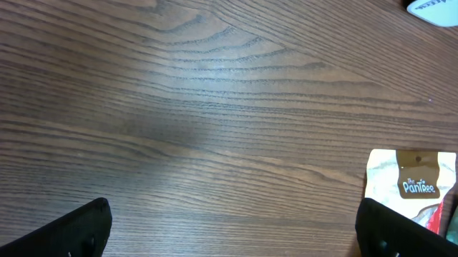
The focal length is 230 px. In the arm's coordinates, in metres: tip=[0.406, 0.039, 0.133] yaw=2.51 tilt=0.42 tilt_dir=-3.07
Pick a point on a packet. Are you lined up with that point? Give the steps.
Packet: at (411, 175)
Spot straight below the gripper: (182, 136)
Gap right in the picture ≈ 0.310 m
Gap up in the picture ≈ -0.070 m
Picture right, in the arm's axes = (cos(yaw), sin(yaw)) = (cos(2.51), sin(2.51)) = (-0.807, 0.590)
Picture up, in the arm's axes = (-sin(yaw), cos(yaw)) = (-0.590, -0.807)
Move = gap right × picture right + gap up × picture up = 0.310 × (-0.807, 0.590) + (-0.070) × (-0.590, -0.807) = (-0.209, 0.239) m
Goal = tip + move = (0.406, 0.039) + (-0.209, 0.239) = (0.197, 0.278) m
Length of the move = √((-0.209)² + 0.239²) = 0.317 m
Lined up (within 0.02 m)? 0.317 ≥ 0.02, so no
